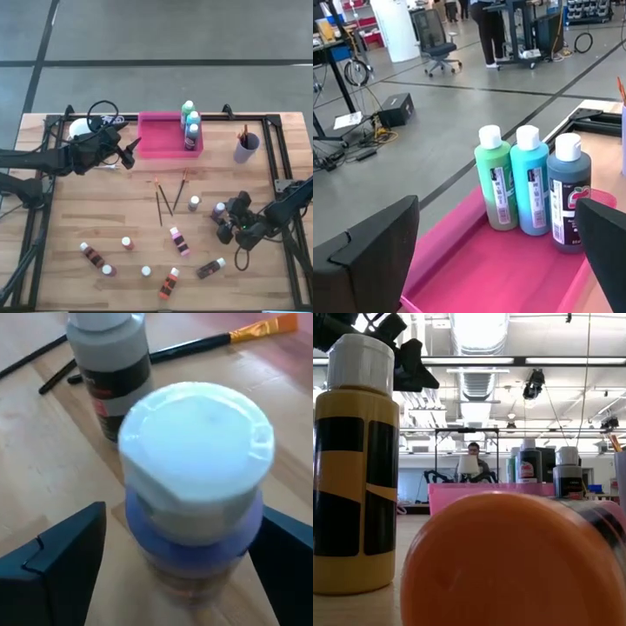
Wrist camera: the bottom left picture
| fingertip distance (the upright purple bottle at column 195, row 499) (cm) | 6 |
